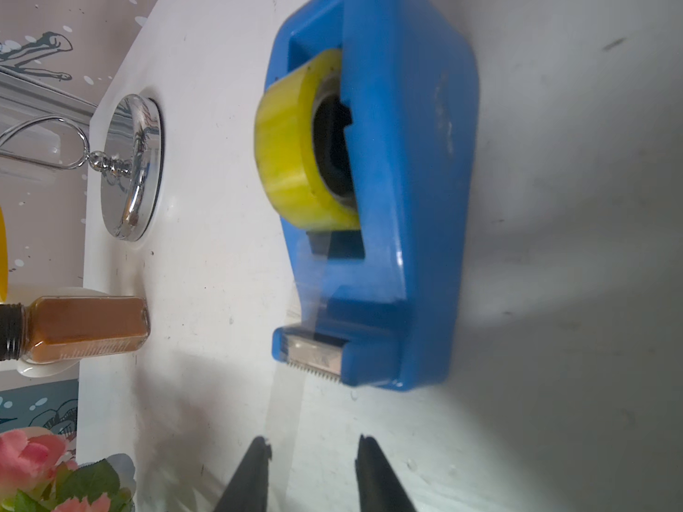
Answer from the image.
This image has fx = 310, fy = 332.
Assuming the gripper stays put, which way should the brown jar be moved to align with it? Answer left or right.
Right
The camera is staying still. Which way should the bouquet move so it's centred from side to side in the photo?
Right
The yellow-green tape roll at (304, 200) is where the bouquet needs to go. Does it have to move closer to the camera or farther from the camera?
Closer
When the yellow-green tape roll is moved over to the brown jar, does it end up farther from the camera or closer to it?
Farther
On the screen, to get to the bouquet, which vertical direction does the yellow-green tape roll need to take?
Down
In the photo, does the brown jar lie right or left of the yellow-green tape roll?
Left
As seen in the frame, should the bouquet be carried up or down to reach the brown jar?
Up
